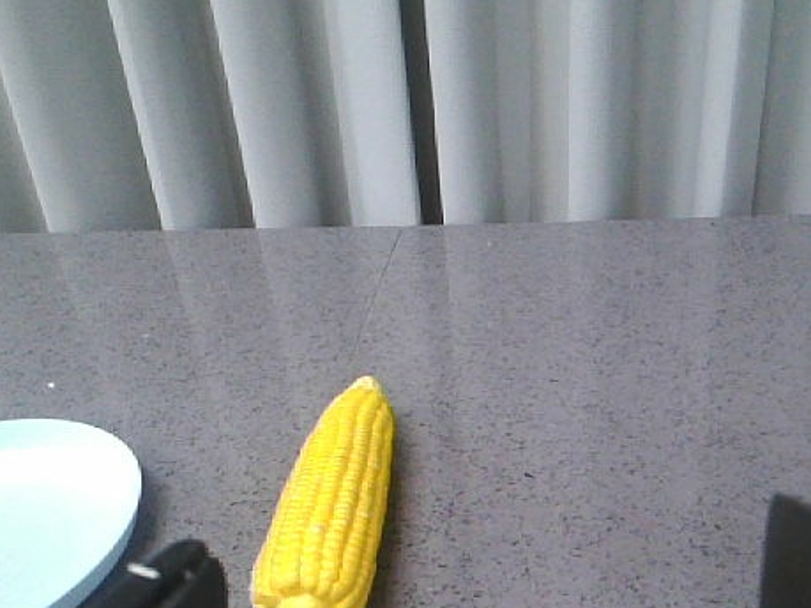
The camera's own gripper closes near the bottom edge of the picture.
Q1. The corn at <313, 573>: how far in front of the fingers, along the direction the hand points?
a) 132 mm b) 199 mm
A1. b

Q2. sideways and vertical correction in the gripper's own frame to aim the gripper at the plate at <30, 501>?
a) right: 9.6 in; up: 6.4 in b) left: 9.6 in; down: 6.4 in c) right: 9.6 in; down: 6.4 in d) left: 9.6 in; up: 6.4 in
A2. b

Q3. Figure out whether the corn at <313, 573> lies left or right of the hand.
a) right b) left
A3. b

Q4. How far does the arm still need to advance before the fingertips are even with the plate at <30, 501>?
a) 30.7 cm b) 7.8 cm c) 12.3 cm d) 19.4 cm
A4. a

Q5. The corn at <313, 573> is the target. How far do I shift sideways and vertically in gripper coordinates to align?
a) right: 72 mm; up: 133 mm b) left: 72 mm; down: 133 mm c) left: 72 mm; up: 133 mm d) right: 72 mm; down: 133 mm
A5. b

